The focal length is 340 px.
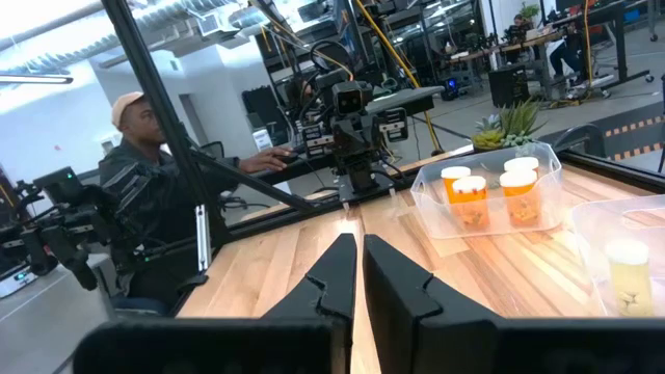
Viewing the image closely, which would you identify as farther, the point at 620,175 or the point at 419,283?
the point at 620,175

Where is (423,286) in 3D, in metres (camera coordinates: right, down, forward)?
(0.019, 0.020, 0.071)

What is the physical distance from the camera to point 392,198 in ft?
2.410

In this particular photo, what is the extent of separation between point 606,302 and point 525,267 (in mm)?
88

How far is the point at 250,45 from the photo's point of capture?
14.676 feet

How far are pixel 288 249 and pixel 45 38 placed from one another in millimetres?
4845

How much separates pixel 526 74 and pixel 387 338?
466.5cm

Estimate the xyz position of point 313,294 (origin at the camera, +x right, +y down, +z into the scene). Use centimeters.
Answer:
(-0.4, 2.1, 6.6)

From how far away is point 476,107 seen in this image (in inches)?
160.81

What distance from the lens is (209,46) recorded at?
4.457 m

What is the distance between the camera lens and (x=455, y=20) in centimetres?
411.0

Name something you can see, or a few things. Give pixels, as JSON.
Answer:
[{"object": "person", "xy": [159, 223]}]

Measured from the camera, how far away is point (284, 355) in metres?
0.036

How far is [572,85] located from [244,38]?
4.036m

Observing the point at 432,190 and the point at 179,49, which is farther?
the point at 179,49

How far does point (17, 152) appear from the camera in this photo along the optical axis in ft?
12.807

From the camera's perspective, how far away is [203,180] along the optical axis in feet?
2.514

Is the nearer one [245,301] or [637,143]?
[245,301]
